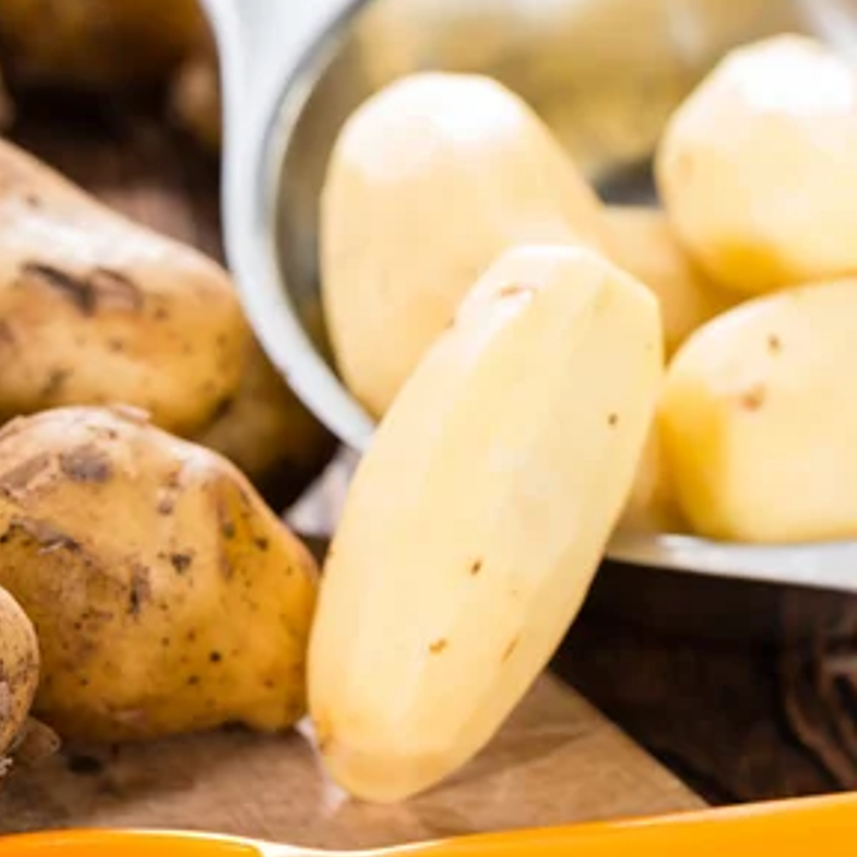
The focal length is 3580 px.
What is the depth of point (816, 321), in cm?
57.2
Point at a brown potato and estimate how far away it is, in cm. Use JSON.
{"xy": [134, 576], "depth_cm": 55.8}
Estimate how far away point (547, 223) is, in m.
0.599
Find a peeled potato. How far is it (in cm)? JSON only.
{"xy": [481, 517], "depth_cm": 54.3}
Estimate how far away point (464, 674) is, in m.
0.548
